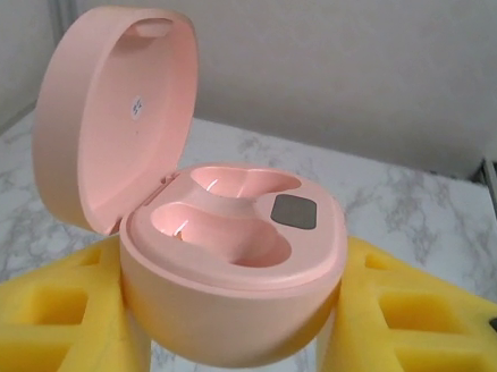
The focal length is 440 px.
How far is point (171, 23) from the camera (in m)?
0.089
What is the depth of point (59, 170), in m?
0.063
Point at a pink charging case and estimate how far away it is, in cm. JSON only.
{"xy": [234, 247], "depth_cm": 7.8}
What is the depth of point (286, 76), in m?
0.715
